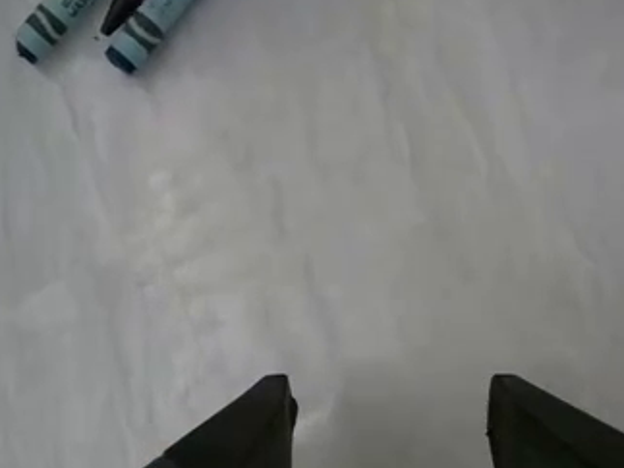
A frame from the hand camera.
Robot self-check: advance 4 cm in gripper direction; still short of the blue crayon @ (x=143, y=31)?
Yes.
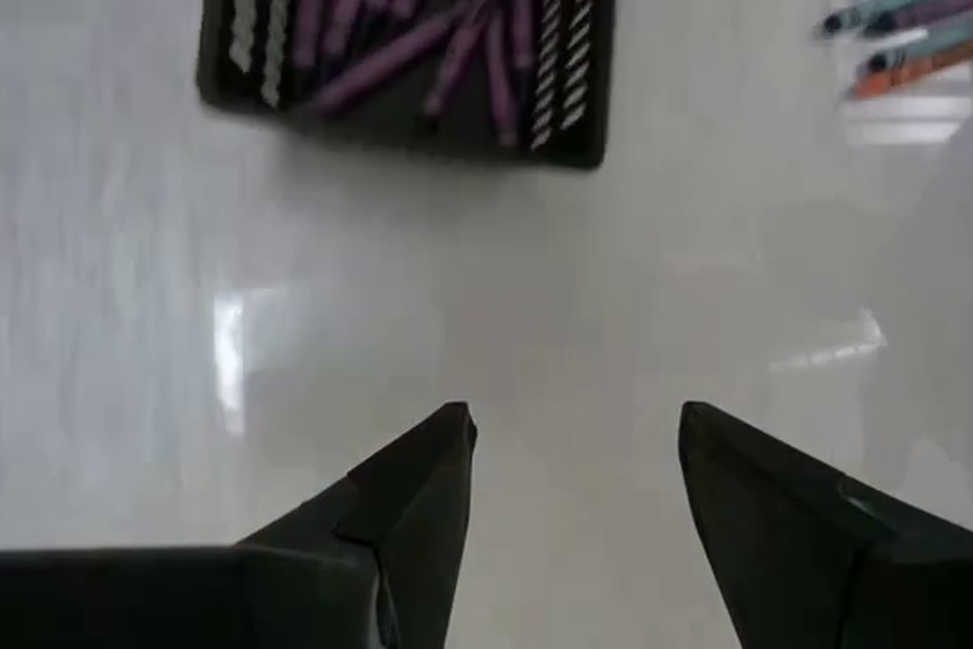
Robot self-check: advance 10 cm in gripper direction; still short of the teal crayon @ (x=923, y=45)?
Yes.
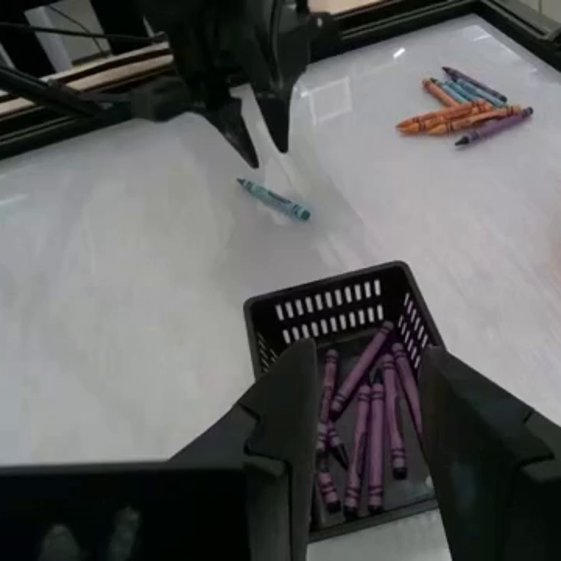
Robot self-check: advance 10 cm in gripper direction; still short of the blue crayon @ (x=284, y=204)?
Yes.
